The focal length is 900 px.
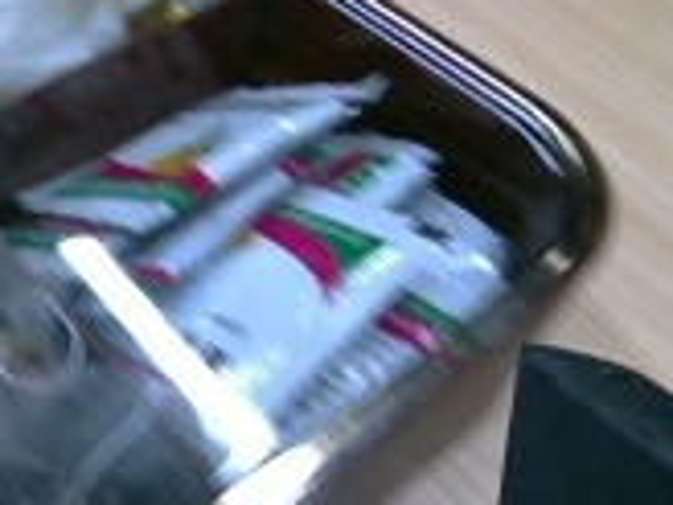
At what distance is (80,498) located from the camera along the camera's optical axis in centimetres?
15.0

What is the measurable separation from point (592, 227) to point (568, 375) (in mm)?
125

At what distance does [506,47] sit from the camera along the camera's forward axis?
36.6 cm

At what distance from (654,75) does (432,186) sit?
0.524 ft

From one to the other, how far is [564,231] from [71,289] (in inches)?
4.48

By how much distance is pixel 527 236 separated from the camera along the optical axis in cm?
24.6

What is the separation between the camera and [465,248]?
225 millimetres

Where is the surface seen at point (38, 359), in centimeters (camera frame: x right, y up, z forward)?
(-5.8, -2.1, 16.8)

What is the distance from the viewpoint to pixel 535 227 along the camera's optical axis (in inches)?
9.57

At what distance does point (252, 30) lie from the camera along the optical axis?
10.94 inches

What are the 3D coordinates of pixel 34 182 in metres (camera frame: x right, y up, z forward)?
(-0.082, 0.020, 0.237)

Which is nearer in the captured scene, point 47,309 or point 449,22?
point 47,309

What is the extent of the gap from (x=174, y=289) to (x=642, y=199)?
0.179 m

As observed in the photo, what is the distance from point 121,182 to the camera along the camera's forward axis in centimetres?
22.8

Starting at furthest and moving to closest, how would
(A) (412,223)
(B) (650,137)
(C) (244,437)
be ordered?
1. (B) (650,137)
2. (A) (412,223)
3. (C) (244,437)

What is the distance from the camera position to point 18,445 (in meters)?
0.155

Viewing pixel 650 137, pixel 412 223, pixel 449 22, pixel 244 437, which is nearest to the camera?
pixel 244 437

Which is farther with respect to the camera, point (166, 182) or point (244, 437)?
point (166, 182)

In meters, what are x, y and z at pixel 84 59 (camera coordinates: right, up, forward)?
(-0.066, 0.051, 0.231)

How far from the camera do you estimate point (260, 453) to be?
169 mm

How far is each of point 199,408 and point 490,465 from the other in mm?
99

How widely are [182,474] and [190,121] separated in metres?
0.128
